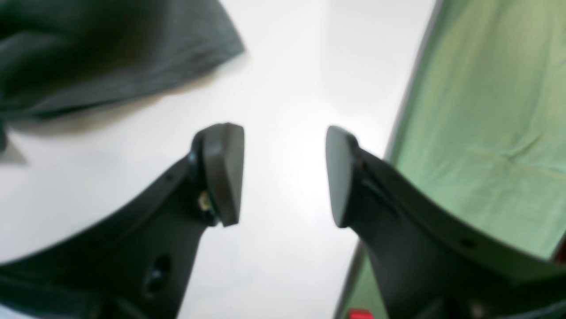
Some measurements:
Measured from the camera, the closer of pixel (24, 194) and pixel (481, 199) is pixel (24, 194).
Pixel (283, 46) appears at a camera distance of 189 mm.
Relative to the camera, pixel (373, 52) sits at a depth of 206 mm.
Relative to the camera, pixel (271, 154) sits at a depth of 208 mm.
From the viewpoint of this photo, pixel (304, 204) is 227 mm away.
